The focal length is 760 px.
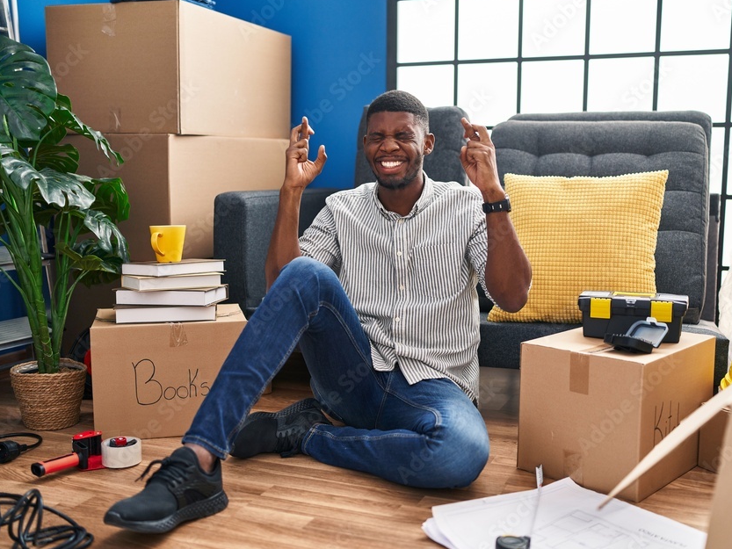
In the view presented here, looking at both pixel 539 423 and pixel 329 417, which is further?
pixel 329 417

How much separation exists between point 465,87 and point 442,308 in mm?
1652

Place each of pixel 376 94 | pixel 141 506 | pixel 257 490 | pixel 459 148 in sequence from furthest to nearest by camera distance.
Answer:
pixel 376 94 → pixel 459 148 → pixel 257 490 → pixel 141 506

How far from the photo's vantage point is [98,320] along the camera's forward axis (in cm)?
208

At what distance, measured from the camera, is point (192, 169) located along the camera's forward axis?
2.59 m

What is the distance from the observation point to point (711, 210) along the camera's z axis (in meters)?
2.36

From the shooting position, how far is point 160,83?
254cm

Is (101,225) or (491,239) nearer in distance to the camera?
(491,239)

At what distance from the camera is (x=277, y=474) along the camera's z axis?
1.74m

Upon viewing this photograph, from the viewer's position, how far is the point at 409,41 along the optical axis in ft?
10.5

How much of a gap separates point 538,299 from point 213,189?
1.23 m

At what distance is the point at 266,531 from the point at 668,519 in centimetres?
77

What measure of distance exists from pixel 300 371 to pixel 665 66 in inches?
69.6

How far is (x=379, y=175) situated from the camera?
1.81 meters

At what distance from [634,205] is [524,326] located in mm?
462

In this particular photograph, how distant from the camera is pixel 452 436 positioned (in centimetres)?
157

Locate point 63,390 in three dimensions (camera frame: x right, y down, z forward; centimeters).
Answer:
(-83, 32, 211)

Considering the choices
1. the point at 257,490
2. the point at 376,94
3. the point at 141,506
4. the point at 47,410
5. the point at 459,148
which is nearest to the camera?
the point at 141,506

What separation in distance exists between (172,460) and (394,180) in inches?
31.5

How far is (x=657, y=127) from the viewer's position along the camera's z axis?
230 cm

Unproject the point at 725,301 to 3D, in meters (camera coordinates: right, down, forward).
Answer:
(1.07, 0.08, 2.25)

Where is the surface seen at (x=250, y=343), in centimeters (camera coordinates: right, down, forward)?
(-23, 14, 153)

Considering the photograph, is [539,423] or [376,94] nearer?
[539,423]
